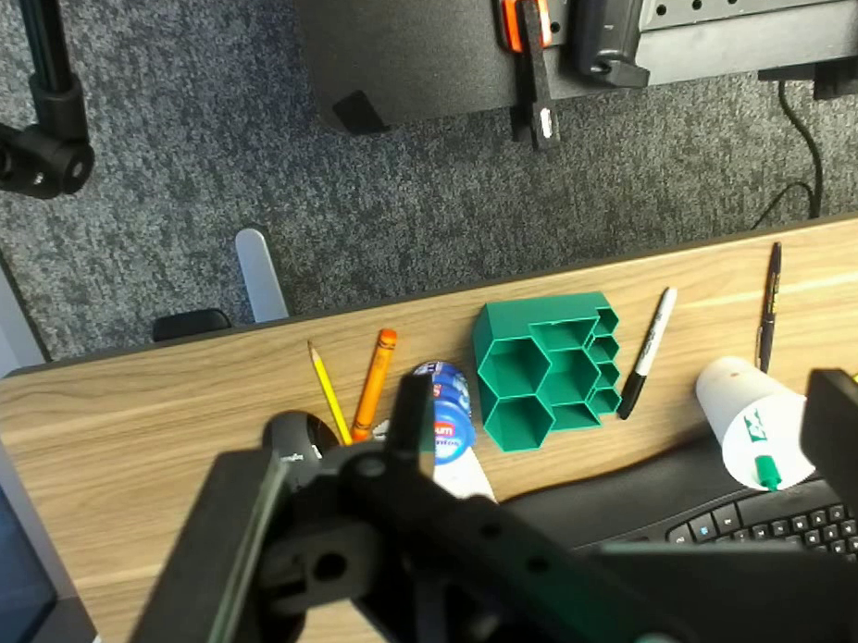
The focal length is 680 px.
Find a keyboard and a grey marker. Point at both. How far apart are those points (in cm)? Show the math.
Keyboard: at (619, 498), depth ≈ 66.3 cm
Grey marker: at (652, 345), depth ≈ 63.7 cm
Offset in the image plane ≈ 15.2 cm
Depth offset = 66.3 - 63.7 = 2.6 cm
Total distance = √(offset in the image plane² + depth offset²) = √(15.2² + 2.6²) = 15.4 cm
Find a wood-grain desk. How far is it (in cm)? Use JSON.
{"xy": [138, 409], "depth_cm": 62.7}
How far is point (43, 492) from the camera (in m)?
0.655
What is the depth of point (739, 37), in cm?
50.7
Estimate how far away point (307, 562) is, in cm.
10.1
